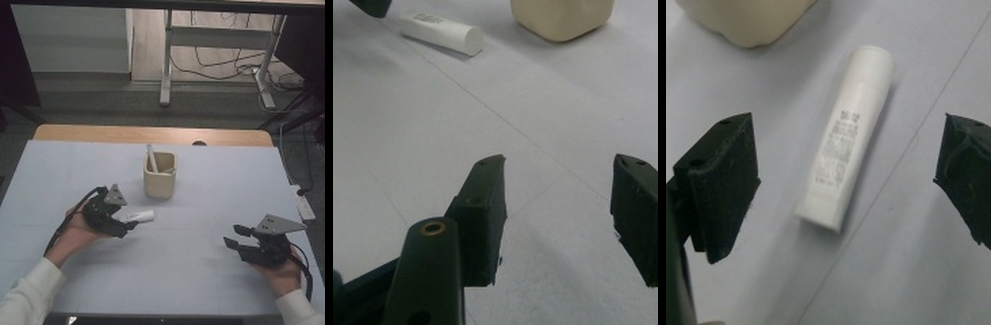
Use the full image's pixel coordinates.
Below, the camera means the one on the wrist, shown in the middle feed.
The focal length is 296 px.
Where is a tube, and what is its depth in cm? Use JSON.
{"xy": [441, 33], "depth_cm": 26.1}
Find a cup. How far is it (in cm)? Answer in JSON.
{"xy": [562, 16], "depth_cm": 24.6}
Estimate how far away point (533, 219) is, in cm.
16.2
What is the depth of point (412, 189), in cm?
17.8
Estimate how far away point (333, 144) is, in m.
0.204
